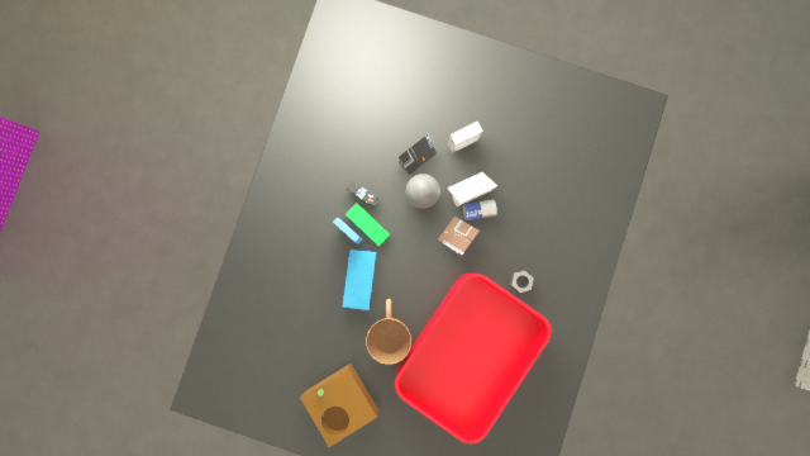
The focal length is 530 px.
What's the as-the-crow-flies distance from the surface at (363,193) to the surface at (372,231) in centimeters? 7.6 centimetres.
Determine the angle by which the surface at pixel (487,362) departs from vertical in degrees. 90°.
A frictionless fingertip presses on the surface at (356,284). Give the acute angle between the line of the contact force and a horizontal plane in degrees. 90°.
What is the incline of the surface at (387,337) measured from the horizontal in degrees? 0°.
